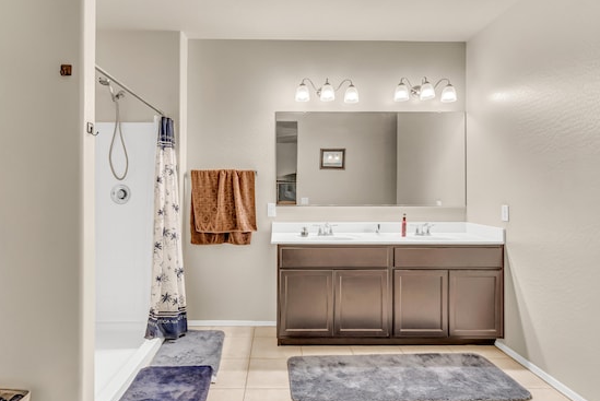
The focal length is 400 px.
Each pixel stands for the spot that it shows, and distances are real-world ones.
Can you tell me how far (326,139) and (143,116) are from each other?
1.60 m

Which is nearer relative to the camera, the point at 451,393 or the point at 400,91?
the point at 451,393

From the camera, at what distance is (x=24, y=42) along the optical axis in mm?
1520

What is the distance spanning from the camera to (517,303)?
116 inches

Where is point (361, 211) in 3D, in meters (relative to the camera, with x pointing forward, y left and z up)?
(3.66, -0.56, -0.10)

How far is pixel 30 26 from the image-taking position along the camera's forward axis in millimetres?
1521

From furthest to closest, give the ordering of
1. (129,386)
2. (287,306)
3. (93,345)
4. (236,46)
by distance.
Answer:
(236,46), (287,306), (129,386), (93,345)

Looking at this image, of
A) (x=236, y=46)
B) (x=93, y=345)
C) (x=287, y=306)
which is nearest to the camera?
(x=93, y=345)

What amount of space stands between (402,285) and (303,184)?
122 centimetres

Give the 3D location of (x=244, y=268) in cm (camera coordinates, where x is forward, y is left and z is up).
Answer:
(359, 51, -62)

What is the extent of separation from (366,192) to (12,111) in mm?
2727

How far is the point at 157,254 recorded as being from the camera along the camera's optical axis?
9.88 feet

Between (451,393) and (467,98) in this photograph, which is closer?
(451,393)

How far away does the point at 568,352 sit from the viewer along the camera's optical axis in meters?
2.42

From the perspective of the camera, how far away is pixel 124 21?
3.21 m

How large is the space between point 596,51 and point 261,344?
2882 mm

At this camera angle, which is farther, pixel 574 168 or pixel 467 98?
pixel 467 98

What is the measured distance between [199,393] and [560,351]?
2.21m

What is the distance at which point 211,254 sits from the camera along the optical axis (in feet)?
11.7

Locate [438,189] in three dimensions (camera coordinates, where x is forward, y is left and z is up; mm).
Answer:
(3695, -1262, 97)

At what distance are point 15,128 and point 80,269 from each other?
601 millimetres

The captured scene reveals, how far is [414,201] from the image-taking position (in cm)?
366

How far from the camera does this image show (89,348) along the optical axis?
1.59 meters
